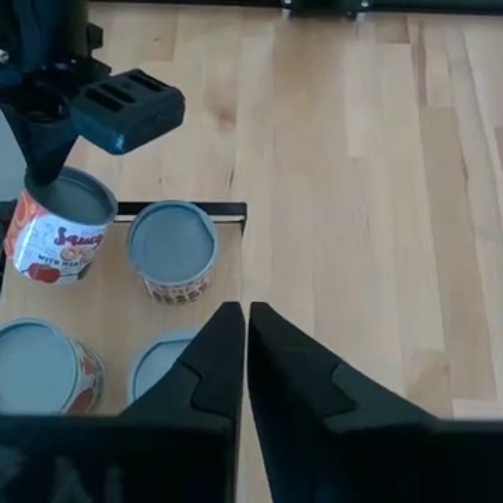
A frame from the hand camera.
the can at [66, 210] distance from lens: 31.3 centimeters
the can at [66, 210] span across: 6.0 centimeters
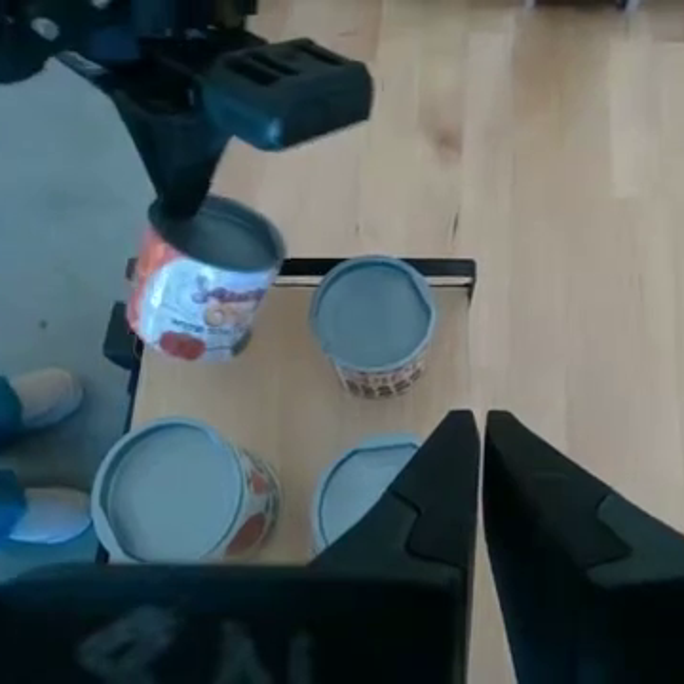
the grey-topped can at [371, 303] distance from lens: 32.3 centimeters
the grey-topped can at [371, 303] span across: 6.2 centimeters
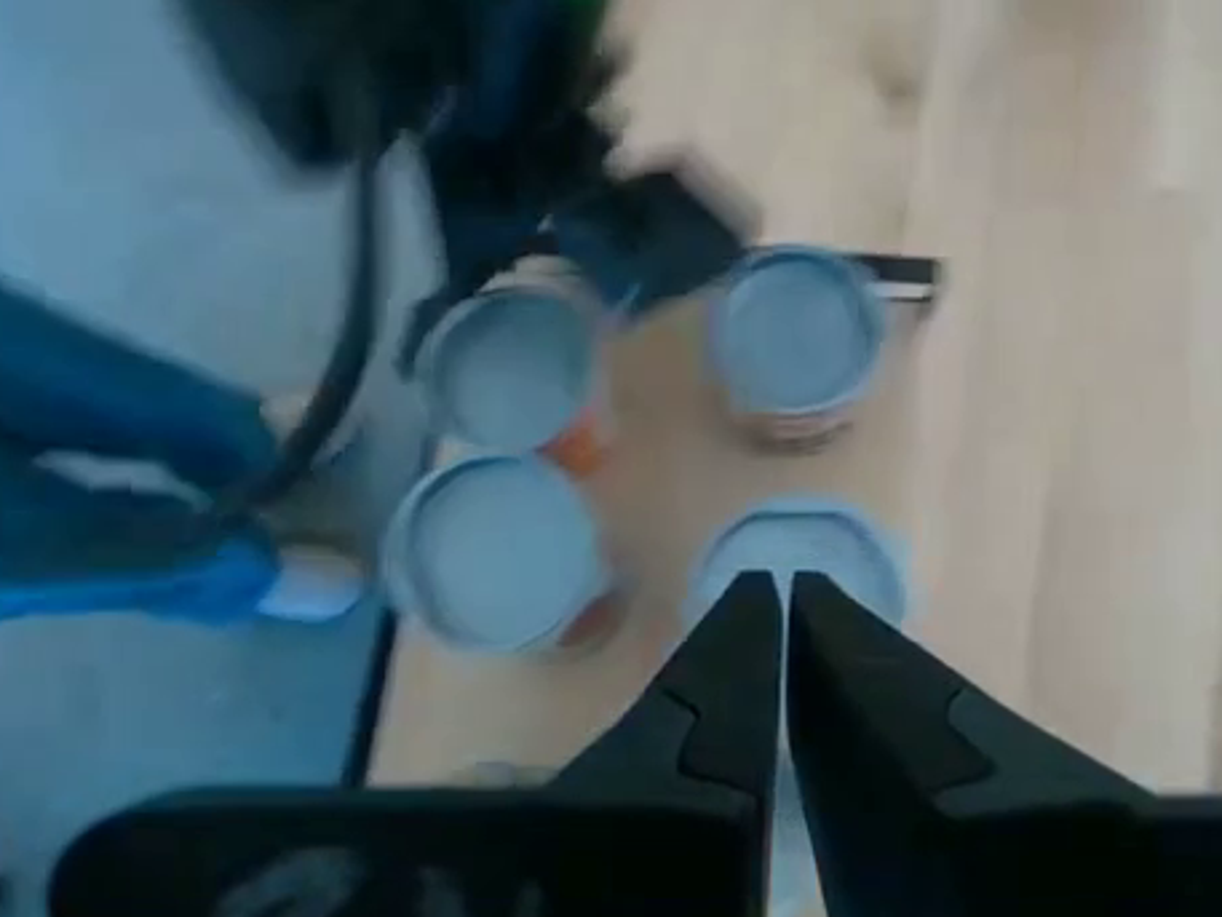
the can at [798, 311] distance from lens: 31.1 centimeters
